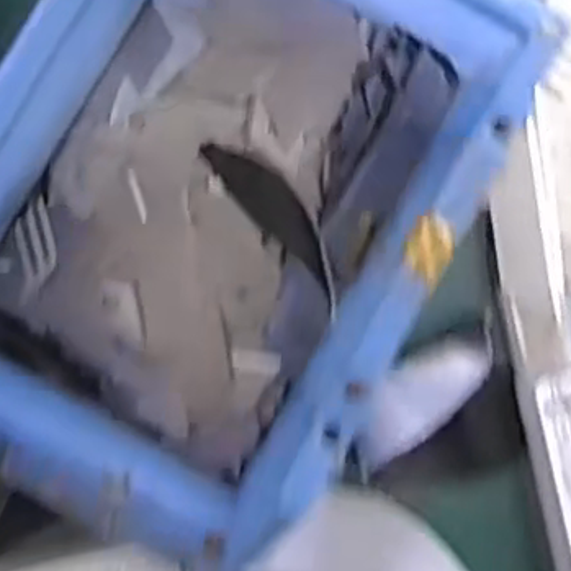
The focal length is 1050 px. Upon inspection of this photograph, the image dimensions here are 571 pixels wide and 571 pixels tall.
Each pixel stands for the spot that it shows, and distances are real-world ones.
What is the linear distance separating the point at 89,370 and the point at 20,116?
0.288 feet

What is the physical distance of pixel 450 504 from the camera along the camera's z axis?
33.8 centimetres

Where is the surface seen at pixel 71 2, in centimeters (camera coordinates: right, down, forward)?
(-5.2, -6.8, 24.9)

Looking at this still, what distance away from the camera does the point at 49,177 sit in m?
0.316

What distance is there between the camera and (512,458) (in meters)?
0.337

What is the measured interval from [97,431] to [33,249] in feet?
0.187

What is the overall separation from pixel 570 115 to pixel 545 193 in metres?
0.027

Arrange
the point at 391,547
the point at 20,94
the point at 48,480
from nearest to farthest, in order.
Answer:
the point at 20,94 < the point at 48,480 < the point at 391,547

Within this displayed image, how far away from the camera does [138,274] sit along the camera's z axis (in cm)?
31.7

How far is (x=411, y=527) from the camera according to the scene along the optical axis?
334 millimetres

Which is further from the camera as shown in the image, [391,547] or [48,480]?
[391,547]

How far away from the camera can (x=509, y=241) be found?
0.328 metres

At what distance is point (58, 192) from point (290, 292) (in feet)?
0.248

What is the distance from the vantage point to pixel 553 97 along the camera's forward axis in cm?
33.1

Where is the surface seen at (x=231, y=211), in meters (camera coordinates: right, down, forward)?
(-0.016, -0.023, 0.319)

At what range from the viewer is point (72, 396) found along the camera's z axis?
0.313 meters

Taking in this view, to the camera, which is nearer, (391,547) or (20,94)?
(20,94)

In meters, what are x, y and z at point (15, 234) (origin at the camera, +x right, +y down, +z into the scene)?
(-0.080, -0.016, 0.317)

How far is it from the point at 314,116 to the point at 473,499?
131 millimetres

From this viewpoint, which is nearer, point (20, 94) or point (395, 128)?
point (20, 94)

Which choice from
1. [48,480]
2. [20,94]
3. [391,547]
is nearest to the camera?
[20,94]

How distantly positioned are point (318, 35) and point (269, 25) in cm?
1.5

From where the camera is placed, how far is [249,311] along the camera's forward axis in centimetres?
32.1
